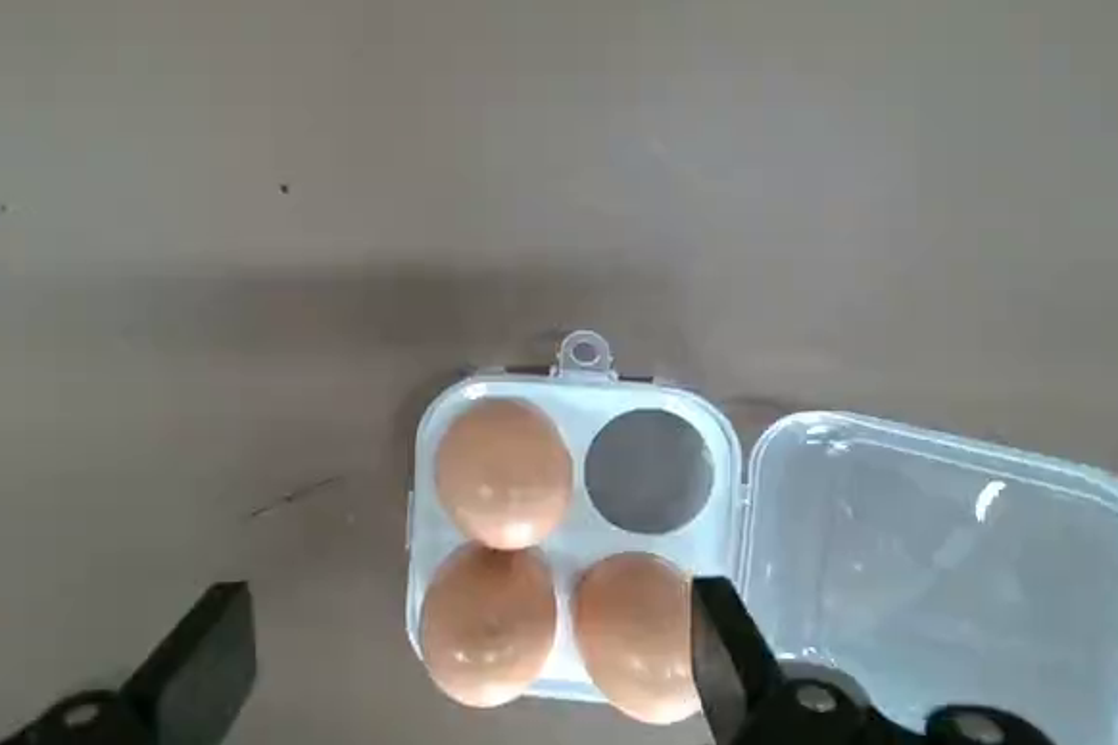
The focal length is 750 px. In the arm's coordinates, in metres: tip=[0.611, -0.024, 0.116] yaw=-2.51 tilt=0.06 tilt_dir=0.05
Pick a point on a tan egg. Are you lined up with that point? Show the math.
Tan egg: pixel (502, 456)
Going straight down, the gripper lands at: (499, 497)
Gap right in the image ≈ 0.000 m
Gap up in the image ≈ 0.011 m
Image right, in the arm's axes = (cos(yaw), sin(yaw)) = (cos(-2.51), sin(-2.51)) = (-0.807, -0.590)
Image up, in the arm's axes = (-sin(yaw), cos(yaw)) = (0.590, -0.807)
Move = gap right × image right + gap up × image up = 0.000 × (-0.807, -0.590) + 0.011 × (0.590, -0.807) = (0.006, -0.009) m
Goal = tip + move = (0.611, -0.024) + (0.006, -0.009) = (0.617, -0.033) m
Length of the move = √(0.006² + (-0.009)²) = 0.011 m
Lined up (within 0.02 m)? 0.011 < 0.02, so yes
